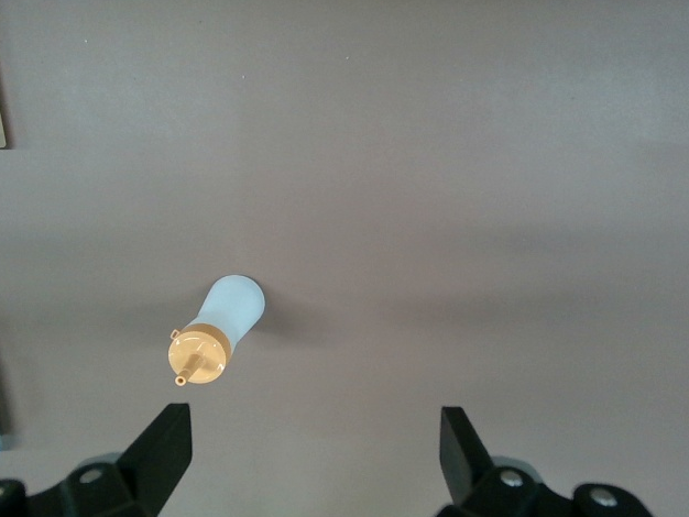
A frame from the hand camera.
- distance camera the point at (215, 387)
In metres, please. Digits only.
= 0.571
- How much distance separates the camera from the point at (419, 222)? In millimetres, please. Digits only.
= 520
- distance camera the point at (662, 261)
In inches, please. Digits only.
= 21.0
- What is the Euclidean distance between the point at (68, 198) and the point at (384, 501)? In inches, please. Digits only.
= 23.2
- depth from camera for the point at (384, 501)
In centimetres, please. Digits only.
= 61.7
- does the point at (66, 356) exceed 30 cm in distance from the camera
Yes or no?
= yes
